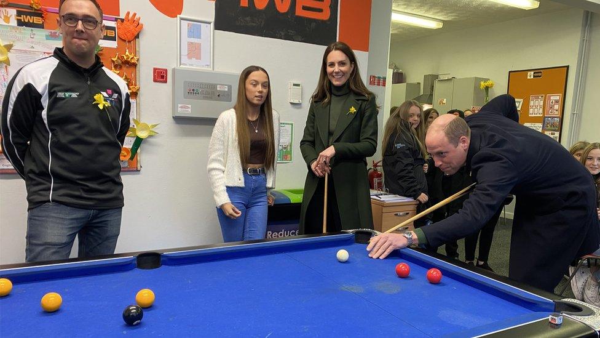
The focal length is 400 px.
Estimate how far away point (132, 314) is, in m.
1.008
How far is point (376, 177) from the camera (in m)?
4.434
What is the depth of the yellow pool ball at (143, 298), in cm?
111.3
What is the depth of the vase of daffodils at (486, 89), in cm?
647.7
